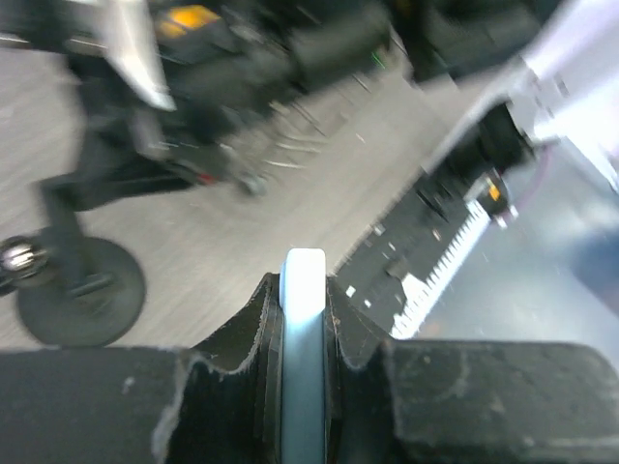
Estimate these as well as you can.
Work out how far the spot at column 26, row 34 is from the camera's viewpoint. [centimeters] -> 10.6 cm
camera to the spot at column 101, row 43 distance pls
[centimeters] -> 12.6 cm
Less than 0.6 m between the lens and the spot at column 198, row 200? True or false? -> True
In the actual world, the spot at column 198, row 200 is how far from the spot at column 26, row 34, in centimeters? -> 33.5 cm
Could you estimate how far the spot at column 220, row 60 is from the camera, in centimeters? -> 16.6 cm
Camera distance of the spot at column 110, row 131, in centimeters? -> 15.4 cm
